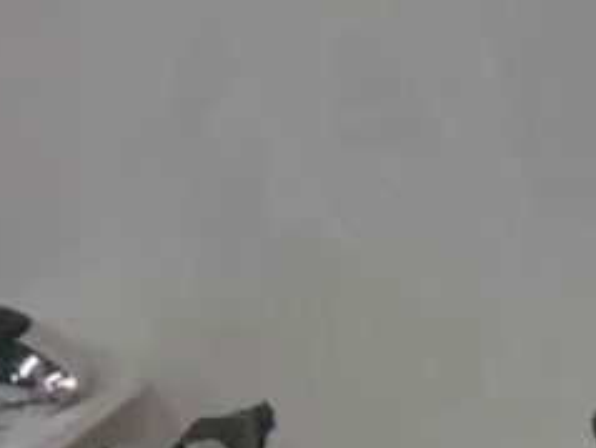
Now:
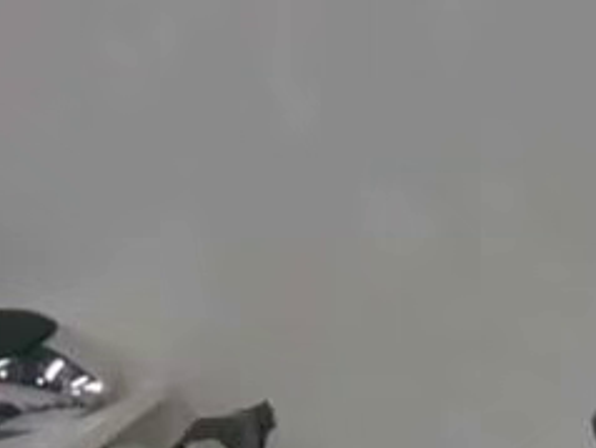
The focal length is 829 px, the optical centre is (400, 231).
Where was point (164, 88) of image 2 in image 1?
[136, 84]
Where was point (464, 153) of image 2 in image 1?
[436, 148]
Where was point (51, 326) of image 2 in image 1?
[24, 322]
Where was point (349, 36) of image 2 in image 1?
[321, 31]
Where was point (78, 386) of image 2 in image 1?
[52, 382]
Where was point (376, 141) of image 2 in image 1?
[349, 136]
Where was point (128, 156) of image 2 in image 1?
[101, 152]
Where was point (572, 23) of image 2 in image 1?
[542, 18]
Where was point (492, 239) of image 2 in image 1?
[464, 232]
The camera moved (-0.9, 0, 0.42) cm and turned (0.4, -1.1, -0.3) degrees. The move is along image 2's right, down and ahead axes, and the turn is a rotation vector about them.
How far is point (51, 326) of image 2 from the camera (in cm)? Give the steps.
Match in image 1: (24, 322)
Lens distortion: small
With the camera's turn undone = (24, 322) rotated by (-0.4, 1.1, 0.3) degrees = (42, 325)
Disparity in x = 42 - 51 = -9 px, too small to triangulate
Estimated depth ~ 71.4 cm
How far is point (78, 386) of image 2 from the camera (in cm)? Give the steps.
Match in image 1: (52, 382)
Lens distortion: small
With the camera's turn undone = (52, 382) rotated by (-0.4, 1.1, 0.3) degrees = (69, 385)
Disparity in x = 69 - 78 = -9 px, too small to triangulate
Estimated depth ~ 71.0 cm
